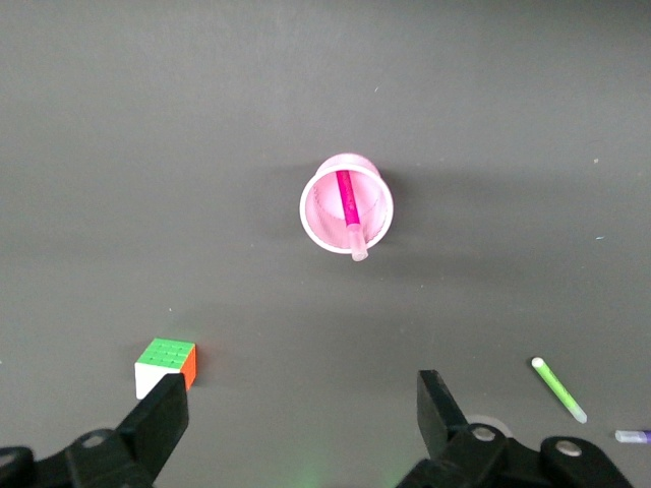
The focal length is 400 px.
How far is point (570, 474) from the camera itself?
8.8cm

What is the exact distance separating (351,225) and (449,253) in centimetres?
16.5

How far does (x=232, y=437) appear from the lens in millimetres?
631

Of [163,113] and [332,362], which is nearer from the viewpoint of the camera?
[163,113]

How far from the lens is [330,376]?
0.574 meters

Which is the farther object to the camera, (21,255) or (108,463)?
(21,255)

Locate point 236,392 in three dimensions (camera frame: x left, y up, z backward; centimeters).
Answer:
(14.0, -21.9, -59.5)

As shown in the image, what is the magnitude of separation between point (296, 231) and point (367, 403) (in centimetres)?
28.7

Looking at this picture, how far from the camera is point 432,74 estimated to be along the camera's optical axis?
0.419 m

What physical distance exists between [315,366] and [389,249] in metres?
0.207

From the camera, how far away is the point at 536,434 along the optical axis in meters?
0.592

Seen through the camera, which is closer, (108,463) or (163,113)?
(108,463)

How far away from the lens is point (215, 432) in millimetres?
628

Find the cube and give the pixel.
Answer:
(166,367)

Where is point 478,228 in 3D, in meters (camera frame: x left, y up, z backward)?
(-0.182, 0.025, -0.478)

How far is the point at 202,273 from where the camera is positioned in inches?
20.57

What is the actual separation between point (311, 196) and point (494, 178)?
21.6 cm

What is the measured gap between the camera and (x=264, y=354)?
0.565 meters
